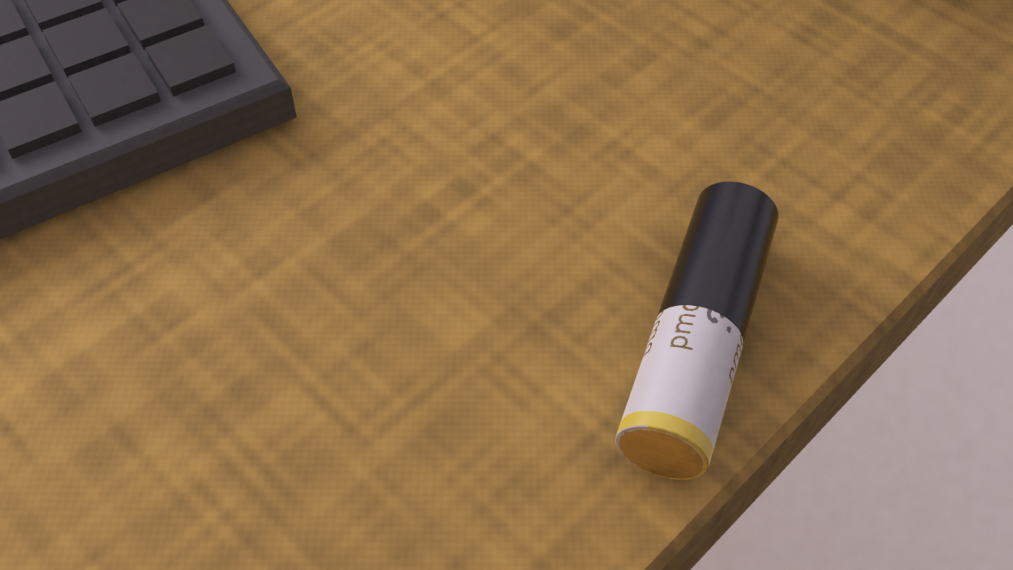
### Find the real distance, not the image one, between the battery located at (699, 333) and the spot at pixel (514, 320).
43 millimetres

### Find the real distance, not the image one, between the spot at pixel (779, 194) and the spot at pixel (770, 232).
27 millimetres

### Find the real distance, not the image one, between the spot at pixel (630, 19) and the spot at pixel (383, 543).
161 millimetres

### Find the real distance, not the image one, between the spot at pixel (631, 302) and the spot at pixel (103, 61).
139 millimetres

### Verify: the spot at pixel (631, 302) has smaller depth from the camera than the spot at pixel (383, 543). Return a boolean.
false

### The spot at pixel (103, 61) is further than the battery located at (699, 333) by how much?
49 millimetres

